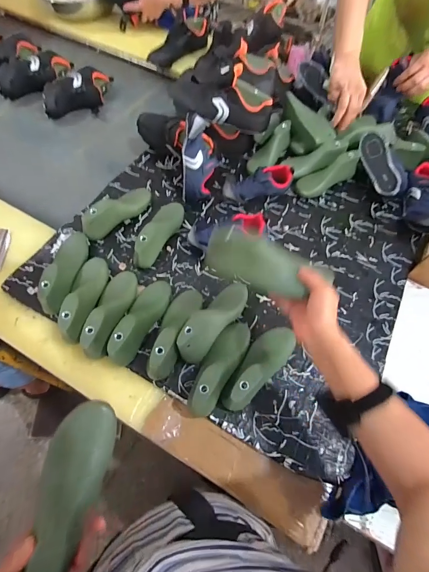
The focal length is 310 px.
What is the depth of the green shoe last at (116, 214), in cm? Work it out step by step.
Edge pixels: (82, 232), (148, 189)
Actual size parallel to the image plane ~ 19.1 cm
Size in the image = sqrt((148 - 82)**2 + (232 - 189)**2) = 79 px
Distance from the camera = focal length * actual size / size in the image = 310 * 19.1 / 79 = 74.9 cm
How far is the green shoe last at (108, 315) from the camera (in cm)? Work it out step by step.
Edge pixels: (131, 271), (86, 355)
Actual size parallel to the image plane ~ 19.4 cm
Size in the image = sqrt((131 - 86)**2 + (355 - 271)**2) = 95 px
Distance from the camera = focal length * actual size / size in the image = 310 * 19.4 / 95 = 63.3 cm
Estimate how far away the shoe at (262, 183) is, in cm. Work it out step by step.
Edge pixels: (222, 192), (293, 175)
Actual size parallel to the image plane ~ 18.7 cm
Size in the image = sqrt((293 - 222)**2 + (192 - 175)**2) = 73 px
Distance from the camera = focal length * actual size / size in the image = 310 * 18.7 / 73 = 79.4 cm
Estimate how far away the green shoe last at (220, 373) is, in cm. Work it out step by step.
Edge pixels: (243, 323), (192, 413)
Actual size parallel to the image plane ~ 19.3 cm
Size in the image = sqrt((243 - 192)**2 + (413 - 323)**2) = 103 px
Distance from the camera = focal length * actual size / size in the image = 310 * 19.3 / 103 = 58.1 cm
